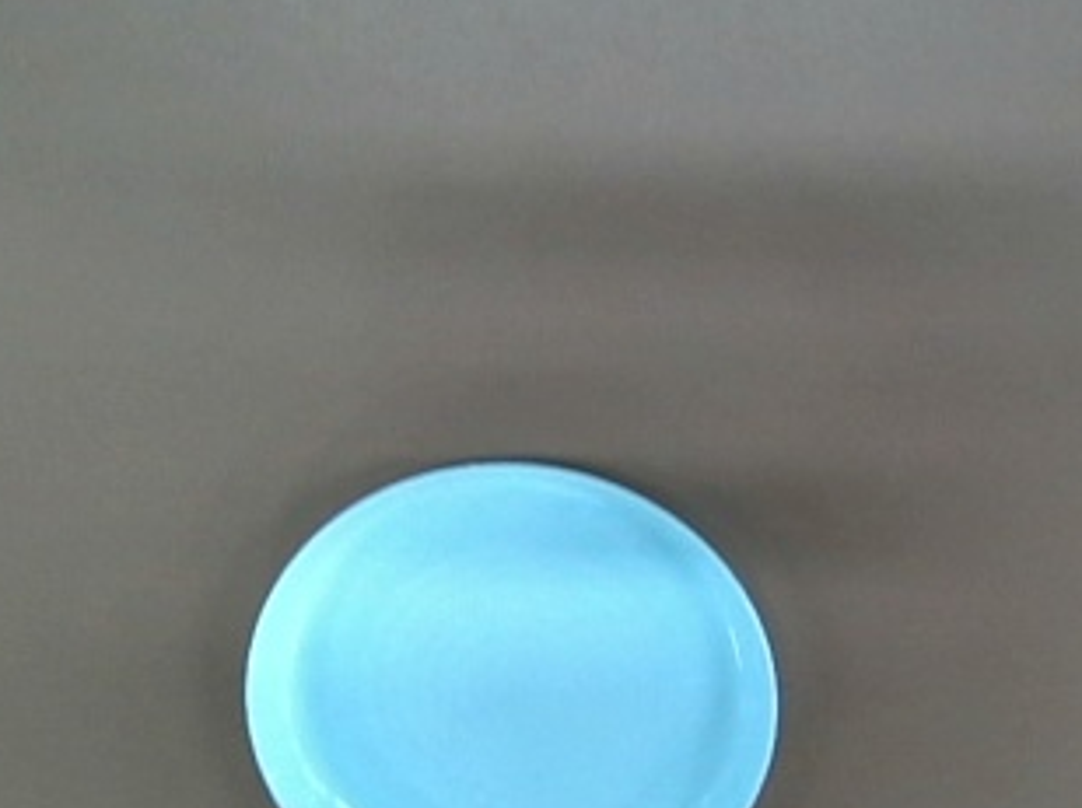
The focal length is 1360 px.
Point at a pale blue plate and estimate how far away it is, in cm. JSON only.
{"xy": [509, 673], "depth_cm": 48.7}
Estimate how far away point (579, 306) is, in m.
0.445
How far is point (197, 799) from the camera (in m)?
0.505
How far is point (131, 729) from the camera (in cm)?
49.5
